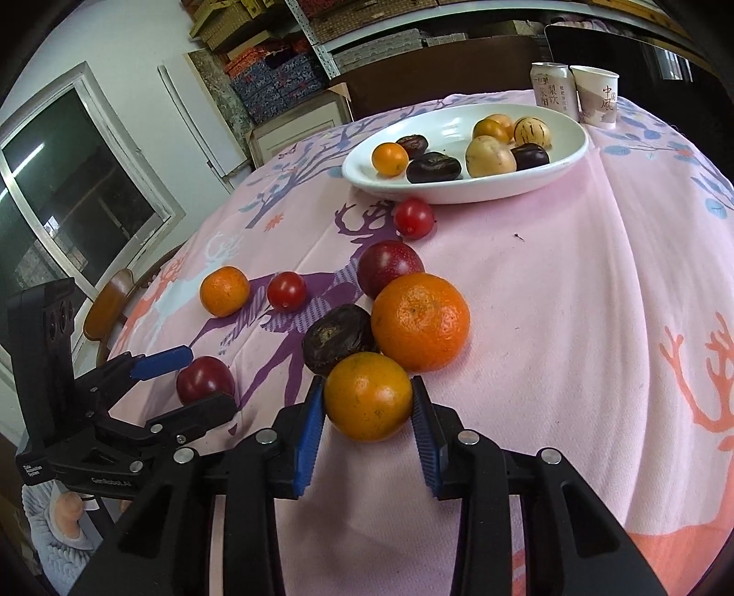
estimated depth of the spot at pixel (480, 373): 12 cm
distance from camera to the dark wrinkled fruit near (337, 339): 14 cm
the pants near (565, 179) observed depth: not in view
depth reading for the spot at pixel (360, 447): 12 cm
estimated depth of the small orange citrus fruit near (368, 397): 10 cm
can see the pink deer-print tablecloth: yep
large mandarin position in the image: (420, 321)
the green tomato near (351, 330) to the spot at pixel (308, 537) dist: green tomato not found
